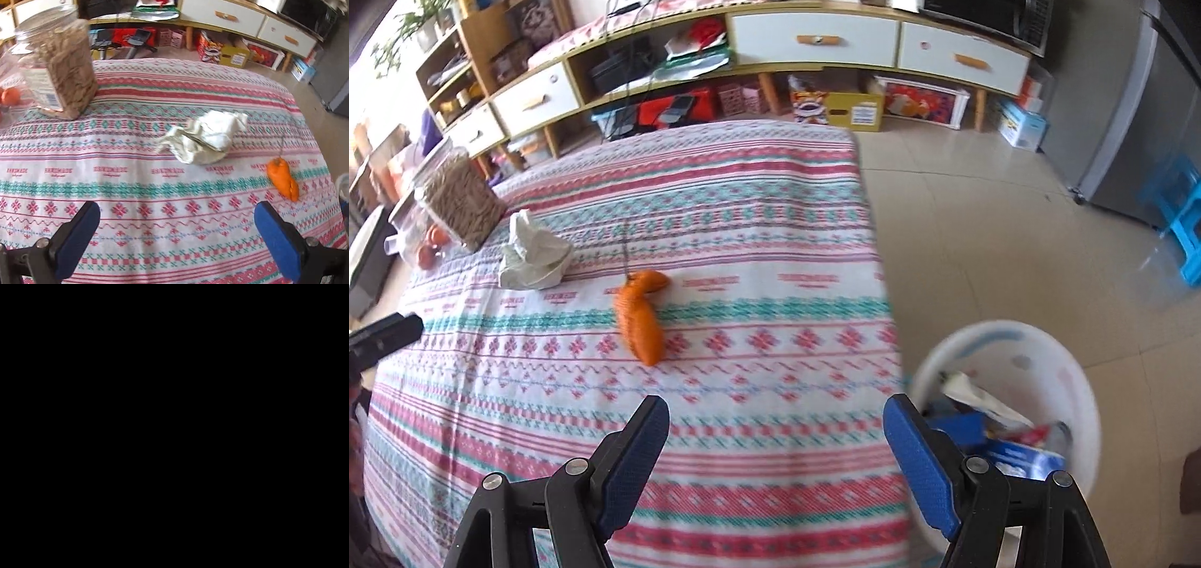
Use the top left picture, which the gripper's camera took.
- farther object (the point at (36, 169) | the orange crumpled wrapper at (283, 180)): orange crumpled wrapper at (283, 180)
- nearer item, the crumpled whitish paper wad at (205, 137) vs the point at (83, 14): crumpled whitish paper wad at (205, 137)
- range to the patterned tablecloth at (130, 190) (cm): 20
- the point at (51, 117) distance from lens (cm): 24
